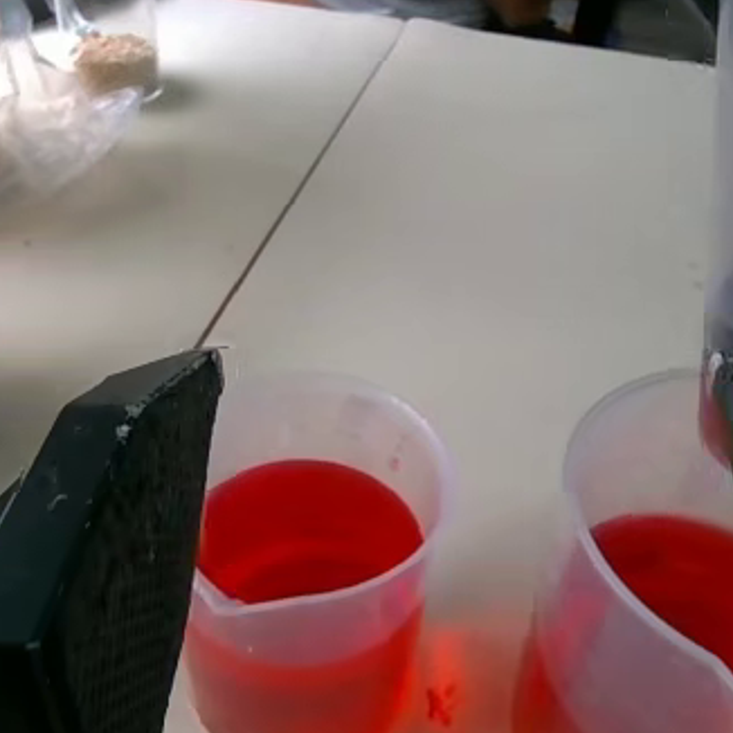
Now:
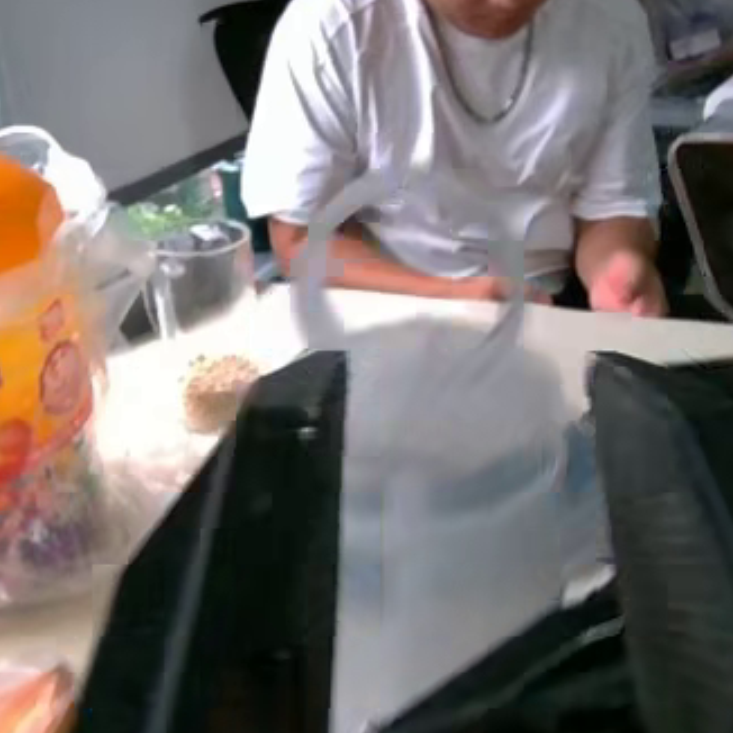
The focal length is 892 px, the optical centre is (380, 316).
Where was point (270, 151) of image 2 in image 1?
out of view
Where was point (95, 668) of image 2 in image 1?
on the gripper
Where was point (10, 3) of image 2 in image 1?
out of view
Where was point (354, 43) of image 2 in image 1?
out of view
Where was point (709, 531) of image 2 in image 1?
on the gripper
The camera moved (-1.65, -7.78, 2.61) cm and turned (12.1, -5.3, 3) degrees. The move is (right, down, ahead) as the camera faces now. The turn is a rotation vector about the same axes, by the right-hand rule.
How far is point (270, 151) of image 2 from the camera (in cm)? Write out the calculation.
Same point in image 1: out of view, so can't triangulate
Depth by eye ≈ 104.2 cm
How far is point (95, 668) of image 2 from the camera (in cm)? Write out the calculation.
Same point in image 1: it moves with the camera, so can't triangulate
Depth by eye ≈ 6.6 cm
